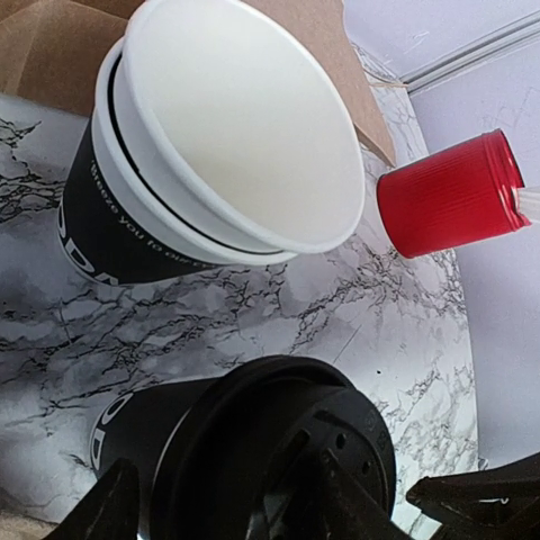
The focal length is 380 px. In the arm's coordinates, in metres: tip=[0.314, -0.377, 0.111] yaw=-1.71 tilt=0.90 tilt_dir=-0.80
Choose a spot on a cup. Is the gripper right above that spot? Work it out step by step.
Cup: at (225, 449)
Where the gripper would land: (224, 475)
Error right in the image ≈ -0.005 m
Error up in the image ≈ 0.009 m
Image right, in the arm's axes = (cos(yaw), sin(yaw)) = (cos(-1.71), sin(-1.71)) = (-0.139, -0.990)
Image up, in the arm's axes = (-sin(yaw), cos(yaw)) = (0.990, -0.139)
Move = error right · image right + error up · image up = -0.005 · (-0.139, -0.990) + 0.009 · (0.990, -0.139) = (0.010, 0.004) m
New position = tip + move = (0.314, -0.377) + (0.010, 0.004) = (0.324, -0.373) m
Distance to move = √(0.010² + 0.004²) = 0.011 m
Lined up (within 0.02 m)? 0.011 < 0.02, so yes
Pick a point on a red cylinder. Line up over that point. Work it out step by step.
Red cylinder: at (452, 199)
Where the gripper would land: (224, 475)
Error right in the image ≈ 0.300 m
Error up in the image ≈ 0.176 m
Image right, in the arm's axes = (cos(yaw), sin(yaw)) = (cos(-1.71), sin(-1.71)) = (-0.139, -0.990)
Image up, in the arm's axes = (-sin(yaw), cos(yaw)) = (0.990, -0.139)
Move = error right · image right + error up · image up = 0.300 · (-0.139, -0.990) + 0.176 · (0.990, -0.139) = (0.133, -0.321) m
New position = tip + move = (0.314, -0.377) + (0.133, -0.321) = (0.447, -0.698) m
Distance to move = √(0.133² + (-0.321)²) = 0.347 m
Already lined up (within 0.02 m)? 0.347 ≥ 0.02, so no
